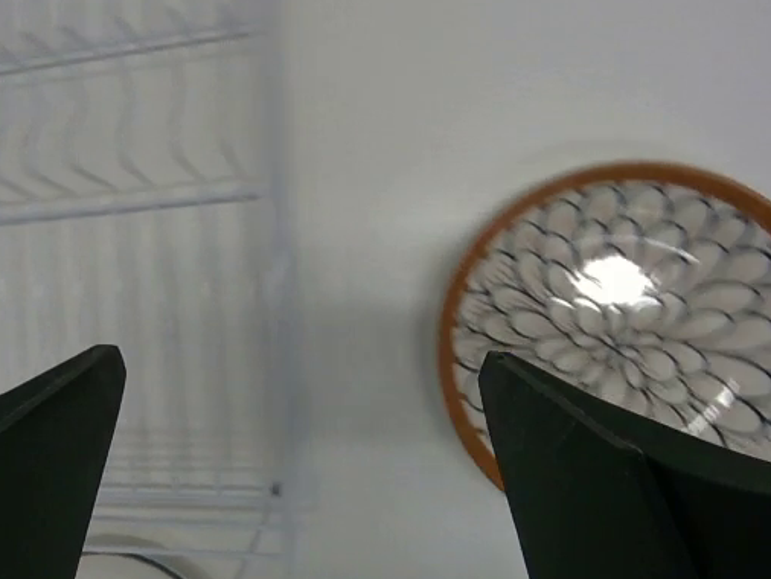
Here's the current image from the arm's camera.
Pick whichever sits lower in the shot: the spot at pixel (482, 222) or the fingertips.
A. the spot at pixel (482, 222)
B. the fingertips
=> B
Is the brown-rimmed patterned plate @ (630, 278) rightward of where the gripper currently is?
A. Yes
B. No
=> A
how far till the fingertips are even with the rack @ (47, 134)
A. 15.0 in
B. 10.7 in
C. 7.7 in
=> B
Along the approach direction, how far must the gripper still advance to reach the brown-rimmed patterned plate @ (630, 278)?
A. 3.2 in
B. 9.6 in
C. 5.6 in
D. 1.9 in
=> C
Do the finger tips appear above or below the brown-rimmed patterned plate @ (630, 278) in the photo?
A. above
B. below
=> B
